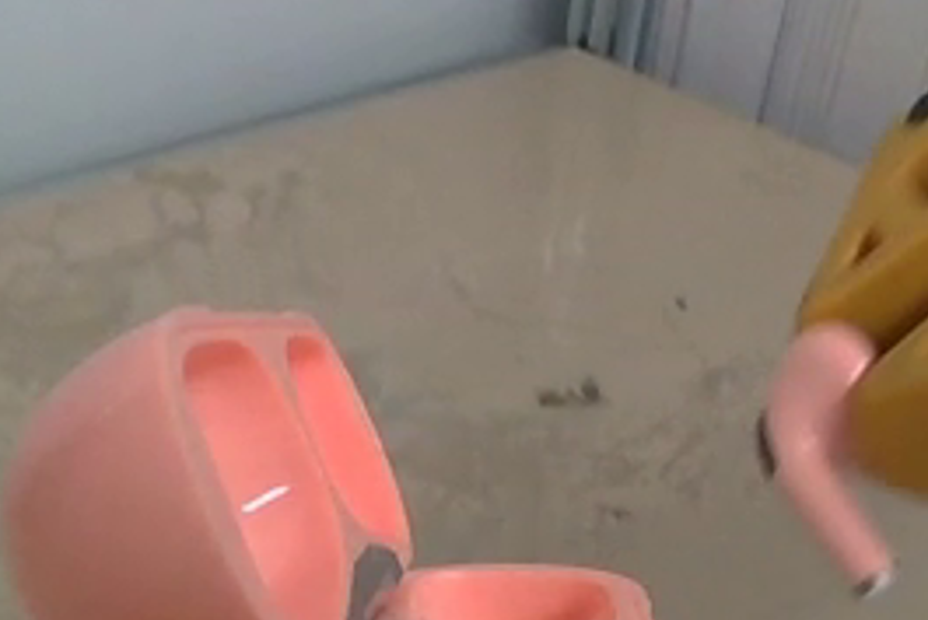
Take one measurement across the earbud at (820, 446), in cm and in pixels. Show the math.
Real span ~ 2.7 cm
Edge pixels: (811, 332), (830, 555)
Span in the image = sqrt((830 - 811)**2 + (555 - 332)**2) = 224 px
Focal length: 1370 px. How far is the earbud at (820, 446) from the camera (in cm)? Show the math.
Distance = focal length * real span / span in the image = 1370 * 2.7 / 224 = 16.5 cm
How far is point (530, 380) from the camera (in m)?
0.563
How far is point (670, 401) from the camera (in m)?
0.562
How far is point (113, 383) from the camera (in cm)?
6.5
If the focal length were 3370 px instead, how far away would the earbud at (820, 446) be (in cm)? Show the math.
Distance = focal length * real span / span in the image = 3370 * 2.7 / 224 = 40.6 cm
